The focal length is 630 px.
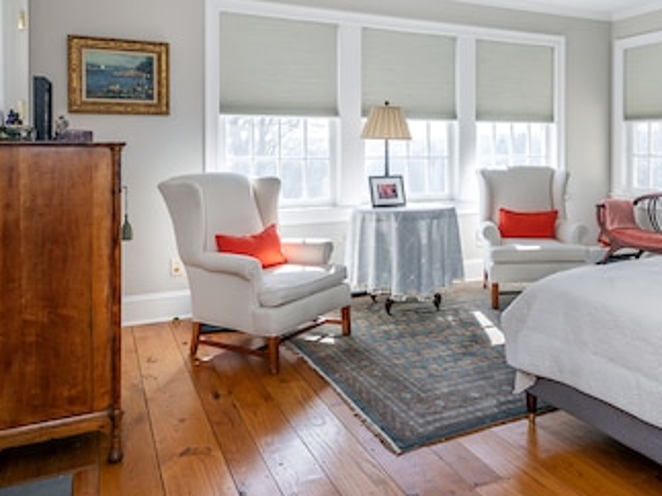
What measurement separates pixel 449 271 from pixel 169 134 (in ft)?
7.05

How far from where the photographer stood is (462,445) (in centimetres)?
250

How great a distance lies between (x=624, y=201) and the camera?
5.07 meters

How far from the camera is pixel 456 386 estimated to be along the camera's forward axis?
10.00ft

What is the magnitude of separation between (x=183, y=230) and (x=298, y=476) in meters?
1.65

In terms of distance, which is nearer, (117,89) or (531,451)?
(531,451)

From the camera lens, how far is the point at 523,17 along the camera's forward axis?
212 inches

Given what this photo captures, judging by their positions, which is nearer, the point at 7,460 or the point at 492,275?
the point at 7,460

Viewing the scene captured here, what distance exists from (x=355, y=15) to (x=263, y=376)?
9.37 ft

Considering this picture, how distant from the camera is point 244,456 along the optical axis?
2.55 metres

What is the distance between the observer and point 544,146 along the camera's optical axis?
5.69 meters

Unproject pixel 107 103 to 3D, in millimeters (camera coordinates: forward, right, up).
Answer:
(4247, -1426, 956)

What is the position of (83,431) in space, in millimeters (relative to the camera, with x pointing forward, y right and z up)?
(2537, -881, -651)

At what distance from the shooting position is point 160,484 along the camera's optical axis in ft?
7.84

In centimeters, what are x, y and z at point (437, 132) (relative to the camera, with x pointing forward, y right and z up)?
(530, 93, 100)

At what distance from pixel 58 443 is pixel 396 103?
11.1 feet

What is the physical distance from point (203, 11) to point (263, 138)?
0.98 m

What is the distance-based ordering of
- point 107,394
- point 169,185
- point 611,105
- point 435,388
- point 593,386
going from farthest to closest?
point 611,105
point 169,185
point 435,388
point 107,394
point 593,386

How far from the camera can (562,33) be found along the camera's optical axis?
5535 mm

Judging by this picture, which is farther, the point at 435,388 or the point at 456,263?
the point at 456,263

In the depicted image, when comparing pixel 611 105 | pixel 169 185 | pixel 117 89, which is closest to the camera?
pixel 169 185

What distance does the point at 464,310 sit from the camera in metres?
4.39

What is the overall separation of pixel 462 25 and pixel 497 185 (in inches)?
56.2
